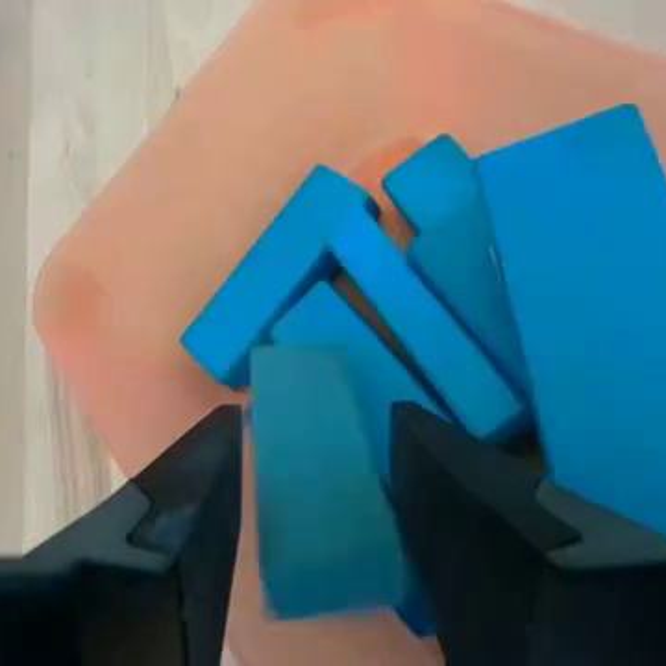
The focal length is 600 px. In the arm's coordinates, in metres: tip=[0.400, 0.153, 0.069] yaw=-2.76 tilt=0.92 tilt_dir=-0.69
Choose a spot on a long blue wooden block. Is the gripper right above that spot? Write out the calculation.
Long blue wooden block: at (315, 485)
Where the gripper would land: (320, 437)
Error right in the image ≈ 0.000 m
Error up in the image ≈ -0.010 m
Image right, in the arm's axes = (cos(yaw), sin(yaw)) = (cos(-2.76), sin(-2.76)) = (-0.928, -0.372)
Image up, in the arm's axes = (-sin(yaw), cos(yaw)) = (0.372, -0.928)
Move = error right * image right + error up * image up = 0.000 * (-0.928, -0.372) + (-0.010) * (0.372, -0.928) = (-0.004, 0.009) m
New position = tip + move = (0.400, 0.153) + (-0.004, 0.009) = (0.396, 0.162) m
Distance to move = sqrt((-0.004)^2 + 0.009^2) = 0.010 m
Lined up (within 0.02 m)? 0.010 < 0.02, so yes
